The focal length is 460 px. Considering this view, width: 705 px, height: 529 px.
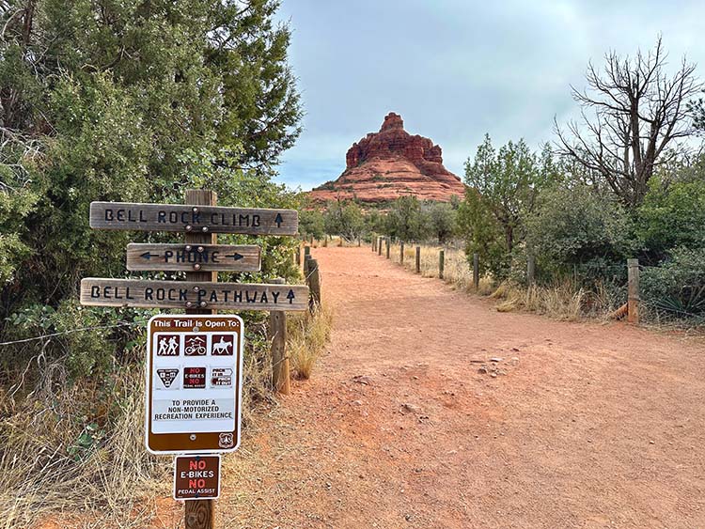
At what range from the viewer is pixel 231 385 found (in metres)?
2.26

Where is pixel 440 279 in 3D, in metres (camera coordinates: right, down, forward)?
(3.08, 0.53, 16.00)

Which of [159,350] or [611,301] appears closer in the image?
[159,350]

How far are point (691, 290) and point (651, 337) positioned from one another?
1.62 metres

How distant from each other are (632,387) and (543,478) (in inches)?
101

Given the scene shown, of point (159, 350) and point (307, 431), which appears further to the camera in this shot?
point (307, 431)

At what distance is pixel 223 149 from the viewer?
187 inches

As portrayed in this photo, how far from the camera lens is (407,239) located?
3581 centimetres

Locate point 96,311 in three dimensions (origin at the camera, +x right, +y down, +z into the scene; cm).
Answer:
(-218, 40, 388)

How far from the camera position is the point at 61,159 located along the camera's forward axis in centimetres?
374

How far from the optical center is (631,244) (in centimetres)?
954

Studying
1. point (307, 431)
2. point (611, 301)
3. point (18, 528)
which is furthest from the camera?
point (611, 301)

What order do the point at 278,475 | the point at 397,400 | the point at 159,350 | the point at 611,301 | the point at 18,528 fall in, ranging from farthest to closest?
the point at 611,301
the point at 397,400
the point at 278,475
the point at 18,528
the point at 159,350

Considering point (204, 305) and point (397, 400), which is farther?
point (397, 400)

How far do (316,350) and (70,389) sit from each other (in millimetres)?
3347

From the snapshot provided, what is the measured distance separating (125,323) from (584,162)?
1248cm

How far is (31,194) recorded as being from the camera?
11.5ft

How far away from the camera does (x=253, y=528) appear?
112 inches

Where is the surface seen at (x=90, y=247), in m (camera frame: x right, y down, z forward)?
(-2.23, -0.14, 3.89)

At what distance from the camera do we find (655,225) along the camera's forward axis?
30.5ft

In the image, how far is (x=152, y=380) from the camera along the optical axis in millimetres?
2201

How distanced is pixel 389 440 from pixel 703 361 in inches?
193

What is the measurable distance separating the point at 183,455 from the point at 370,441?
2132 mm
